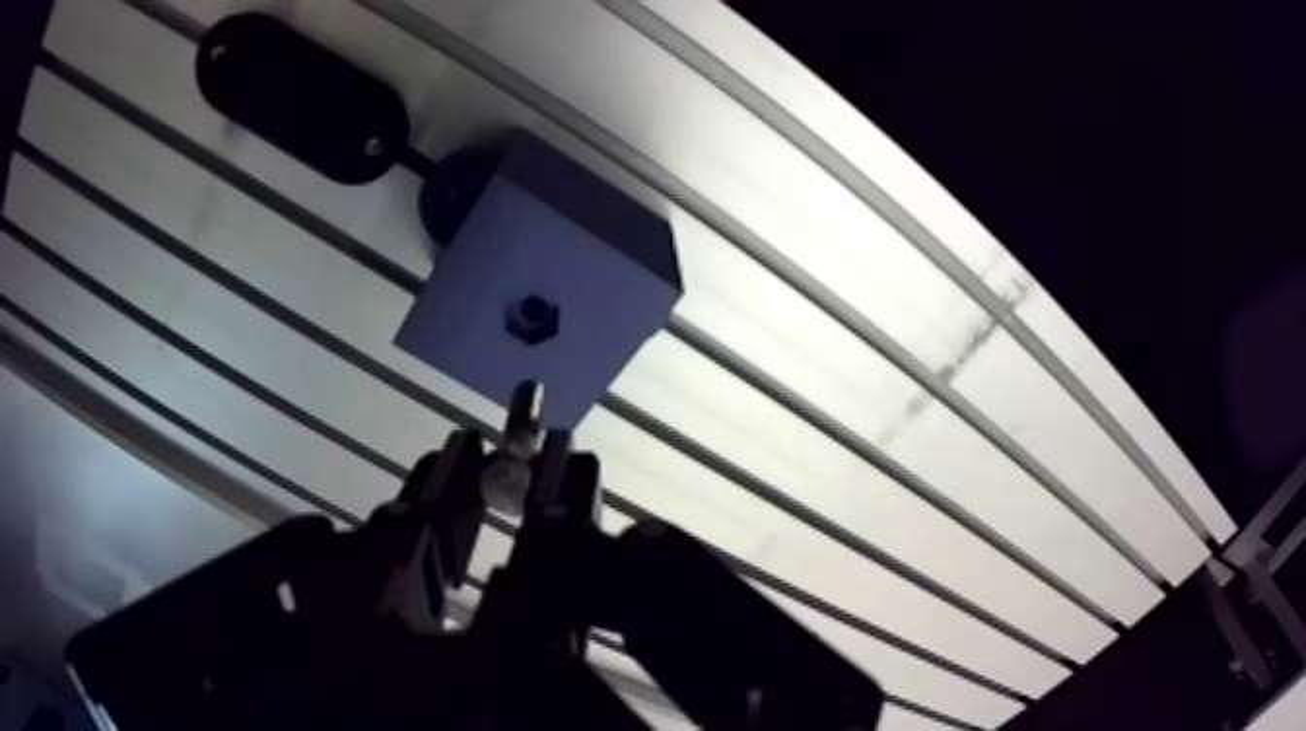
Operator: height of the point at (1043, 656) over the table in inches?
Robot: ~0.0 inches
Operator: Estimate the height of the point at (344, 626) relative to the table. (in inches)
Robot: ~9.2 inches
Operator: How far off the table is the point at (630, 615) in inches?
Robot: ~8.3 inches
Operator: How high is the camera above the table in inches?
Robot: ~11.7 inches
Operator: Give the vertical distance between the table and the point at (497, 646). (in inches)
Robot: ~9.3 inches
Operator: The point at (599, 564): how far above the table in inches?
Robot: ~8.0 inches
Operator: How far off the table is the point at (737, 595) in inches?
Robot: ~8.6 inches
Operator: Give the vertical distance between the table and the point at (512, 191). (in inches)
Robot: ~2.8 inches
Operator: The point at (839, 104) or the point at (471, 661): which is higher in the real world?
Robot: the point at (471, 661)
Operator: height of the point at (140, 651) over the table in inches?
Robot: ~9.4 inches
